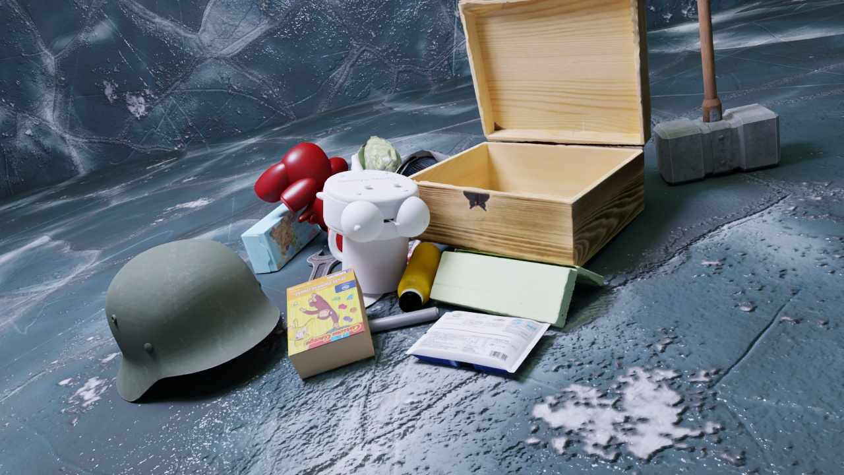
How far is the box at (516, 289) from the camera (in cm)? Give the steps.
Edges: (444, 252), (603, 285)
True span ~ 19.7 cm
Span in the image = sqrt((603 - 444)**2 + (285 - 252)**2) = 162 px
Focal length ~ 610 px
Depth = focal length * true span / span in the image = 610 * 19.7 / 162 = 74.2 cm
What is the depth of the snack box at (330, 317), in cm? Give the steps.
Edges: (310, 280), (339, 367)
True span ~ 11.0 cm
Span in the image = sqrt((339 - 310)**2 + (367 - 280)**2) = 92 px
Depth = focal length * true span / span in the image = 610 * 11.0 / 92 = 72.9 cm
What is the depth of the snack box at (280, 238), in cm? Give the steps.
Edges: (253, 272), (309, 223)
True span ~ 13.4 cm
Span in the image = sqrt((309 - 253)**2 + (272 - 223)**2) = 74 px
Depth = focal length * true span / span in the image = 610 * 13.4 / 74 = 110.5 cm
